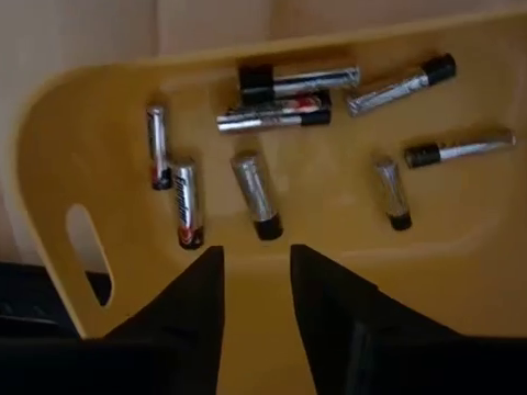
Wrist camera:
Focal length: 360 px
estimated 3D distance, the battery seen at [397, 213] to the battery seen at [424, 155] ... 3.2 centimeters
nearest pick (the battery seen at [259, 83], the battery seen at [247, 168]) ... the battery seen at [259, 83]
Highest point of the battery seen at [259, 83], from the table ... 1.7 centimeters
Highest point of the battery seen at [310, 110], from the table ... 1.6 centimeters
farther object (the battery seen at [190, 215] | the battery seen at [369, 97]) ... the battery seen at [190, 215]
